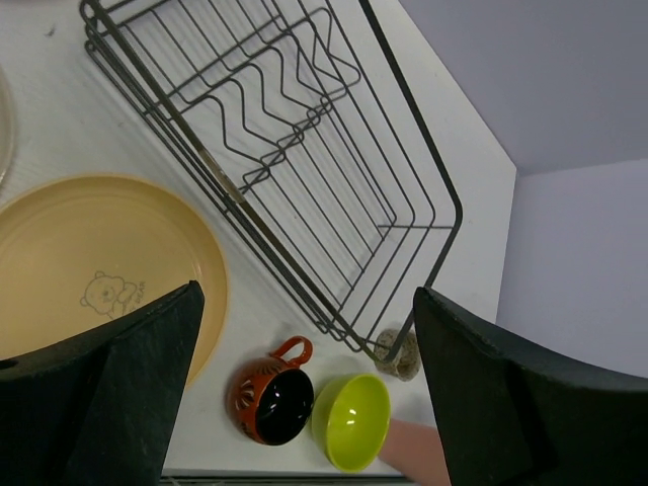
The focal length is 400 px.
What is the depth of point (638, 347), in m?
0.72
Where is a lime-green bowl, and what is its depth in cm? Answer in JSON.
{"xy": [349, 419], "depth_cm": 49.9}
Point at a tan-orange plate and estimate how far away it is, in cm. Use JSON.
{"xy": [95, 247], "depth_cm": 31.9}
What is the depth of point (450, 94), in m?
0.74
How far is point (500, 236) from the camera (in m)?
0.89
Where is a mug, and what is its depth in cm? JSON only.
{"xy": [270, 397], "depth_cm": 40.5}
